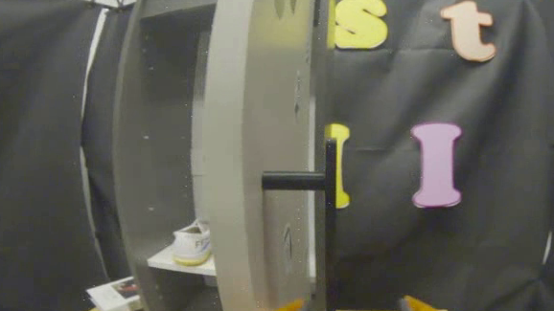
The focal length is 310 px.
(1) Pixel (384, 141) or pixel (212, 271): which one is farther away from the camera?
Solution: I think pixel (384, 141).
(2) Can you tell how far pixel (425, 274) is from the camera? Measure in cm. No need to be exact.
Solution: Looks like 94 cm.
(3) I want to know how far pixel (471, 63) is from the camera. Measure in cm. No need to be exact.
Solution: Maybe 92 cm.
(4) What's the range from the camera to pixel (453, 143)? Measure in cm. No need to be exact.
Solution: Looks like 92 cm.
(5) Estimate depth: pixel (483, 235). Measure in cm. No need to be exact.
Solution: That's 89 cm.
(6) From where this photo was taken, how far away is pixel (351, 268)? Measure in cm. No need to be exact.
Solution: It's 102 cm away.
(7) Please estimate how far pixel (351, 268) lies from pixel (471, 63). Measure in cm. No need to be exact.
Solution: My estimate is 95 cm.
